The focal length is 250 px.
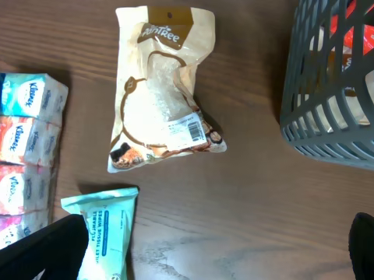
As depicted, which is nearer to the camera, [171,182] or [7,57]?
[171,182]

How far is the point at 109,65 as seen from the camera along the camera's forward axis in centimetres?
36.6

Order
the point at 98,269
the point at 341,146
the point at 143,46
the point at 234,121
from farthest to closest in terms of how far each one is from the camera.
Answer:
the point at 234,121 > the point at 143,46 > the point at 98,269 > the point at 341,146

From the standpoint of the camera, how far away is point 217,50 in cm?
36.4

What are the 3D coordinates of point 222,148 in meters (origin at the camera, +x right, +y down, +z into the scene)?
(0.046, 0.011, 0.324)

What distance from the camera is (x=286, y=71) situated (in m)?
0.346

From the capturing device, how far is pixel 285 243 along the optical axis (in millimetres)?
328

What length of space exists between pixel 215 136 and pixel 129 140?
0.363 feet

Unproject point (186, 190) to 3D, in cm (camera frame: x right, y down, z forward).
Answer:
(0.0, 6.7, 34.1)

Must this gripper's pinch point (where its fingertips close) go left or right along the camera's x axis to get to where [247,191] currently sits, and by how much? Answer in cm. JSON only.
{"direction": "right", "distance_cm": 7.6}

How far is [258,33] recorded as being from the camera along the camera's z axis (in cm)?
36.5

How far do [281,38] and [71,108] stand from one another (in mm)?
316

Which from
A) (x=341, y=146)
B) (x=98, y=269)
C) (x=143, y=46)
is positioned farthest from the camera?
(x=143, y=46)

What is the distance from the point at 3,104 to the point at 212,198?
27.1 cm

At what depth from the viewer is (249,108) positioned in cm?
35.2

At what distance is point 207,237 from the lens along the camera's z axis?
0.332 m

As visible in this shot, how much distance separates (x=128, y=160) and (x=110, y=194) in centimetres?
4.7

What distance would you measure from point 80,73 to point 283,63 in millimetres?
289

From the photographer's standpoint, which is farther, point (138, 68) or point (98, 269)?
point (138, 68)

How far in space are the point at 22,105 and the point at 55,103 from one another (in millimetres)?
38

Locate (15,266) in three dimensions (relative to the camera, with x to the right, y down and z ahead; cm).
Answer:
(-4.3, 3.2, 6.7)

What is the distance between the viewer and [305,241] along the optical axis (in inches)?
12.88

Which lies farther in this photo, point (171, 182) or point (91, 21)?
point (91, 21)

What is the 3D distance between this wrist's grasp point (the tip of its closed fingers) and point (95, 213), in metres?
0.239

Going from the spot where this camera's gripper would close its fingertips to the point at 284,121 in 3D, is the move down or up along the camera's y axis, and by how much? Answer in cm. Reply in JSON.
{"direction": "up", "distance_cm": 5.8}

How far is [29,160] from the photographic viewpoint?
29.9cm

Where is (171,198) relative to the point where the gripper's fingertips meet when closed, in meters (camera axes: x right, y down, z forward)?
(-0.026, 0.045, 0.245)
